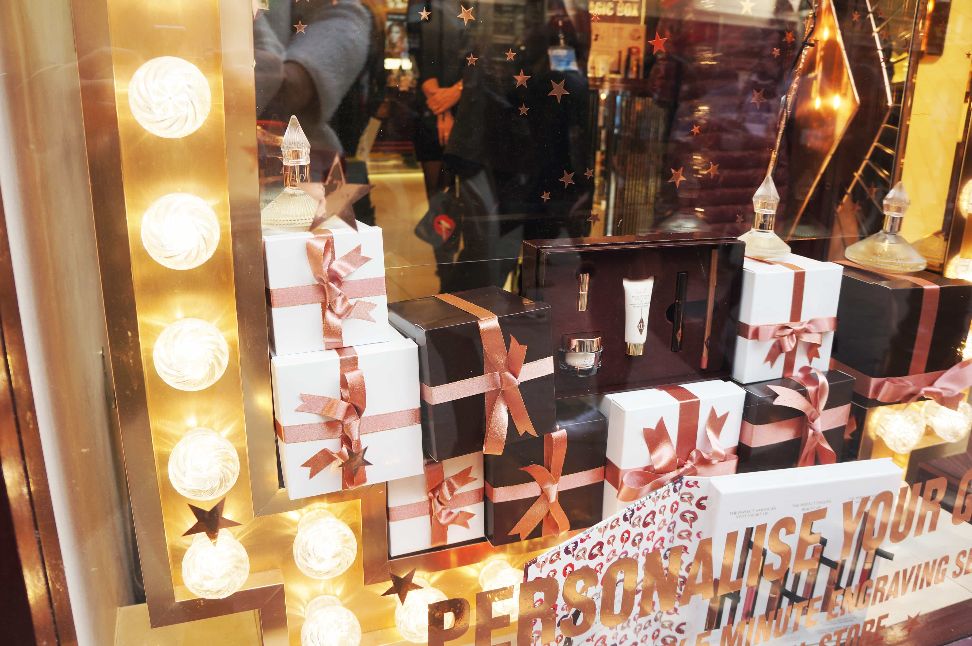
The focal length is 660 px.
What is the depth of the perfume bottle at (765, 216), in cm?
96.6
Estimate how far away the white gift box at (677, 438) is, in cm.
84.3
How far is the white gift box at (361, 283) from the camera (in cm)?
71.4
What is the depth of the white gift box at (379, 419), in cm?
72.3
